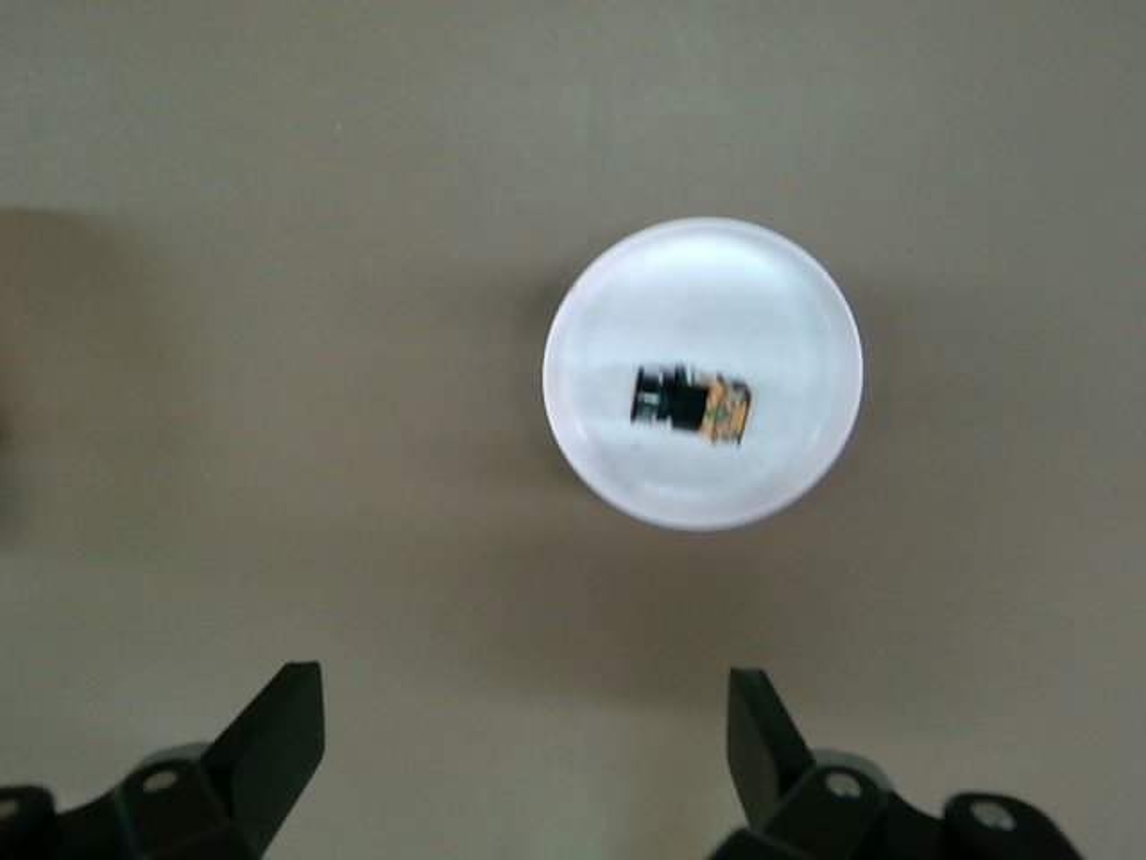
> What's the white plate's width?
(1) 187 millimetres
(2) 106 millimetres
(3) 60 millimetres
(4) 34 millimetres
(1)
> Range to the white plate?
(1) 599 millimetres
(2) 402 millimetres
(2)
